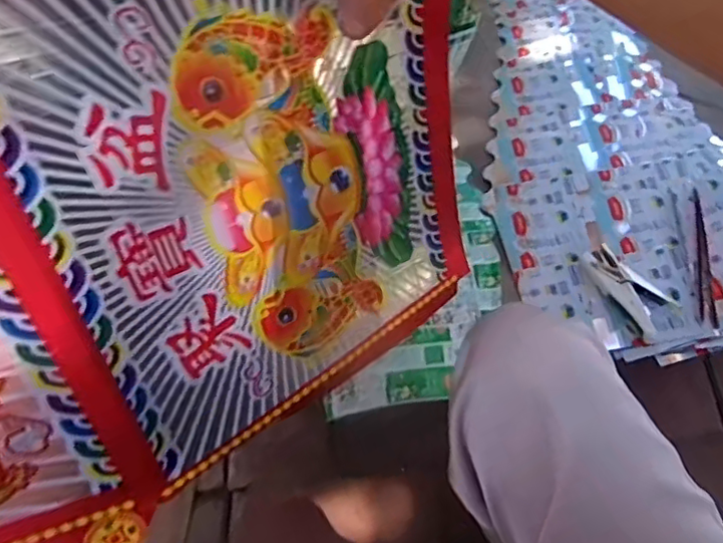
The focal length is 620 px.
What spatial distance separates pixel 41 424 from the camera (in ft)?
1.198

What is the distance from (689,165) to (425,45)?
752 mm

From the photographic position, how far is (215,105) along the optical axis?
1.153 feet

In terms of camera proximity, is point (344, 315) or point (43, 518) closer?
point (43, 518)

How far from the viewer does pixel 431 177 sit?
45.7 cm

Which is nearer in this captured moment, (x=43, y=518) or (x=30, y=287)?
(x=30, y=287)

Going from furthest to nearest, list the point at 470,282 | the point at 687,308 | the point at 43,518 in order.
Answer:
1. the point at 470,282
2. the point at 687,308
3. the point at 43,518

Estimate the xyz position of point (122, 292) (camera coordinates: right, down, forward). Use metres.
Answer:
(-0.120, 0.011, 0.356)

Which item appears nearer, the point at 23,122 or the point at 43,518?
the point at 23,122

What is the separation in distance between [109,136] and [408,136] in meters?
0.185

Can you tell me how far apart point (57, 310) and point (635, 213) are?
838mm

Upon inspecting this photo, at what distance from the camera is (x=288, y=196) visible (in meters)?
0.396

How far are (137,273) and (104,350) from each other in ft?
0.144

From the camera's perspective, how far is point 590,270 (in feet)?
2.877

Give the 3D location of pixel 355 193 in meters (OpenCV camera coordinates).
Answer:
(-0.001, -0.052, 0.424)

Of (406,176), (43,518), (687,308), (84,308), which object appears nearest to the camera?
(84,308)

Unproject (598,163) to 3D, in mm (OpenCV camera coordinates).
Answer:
(408, -187, 1005)

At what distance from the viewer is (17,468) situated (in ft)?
1.213

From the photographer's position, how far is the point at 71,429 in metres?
0.373

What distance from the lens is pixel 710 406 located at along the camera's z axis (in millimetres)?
864

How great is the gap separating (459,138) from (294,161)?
78.3 cm

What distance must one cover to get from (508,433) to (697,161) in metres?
0.729

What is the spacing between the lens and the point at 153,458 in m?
0.397
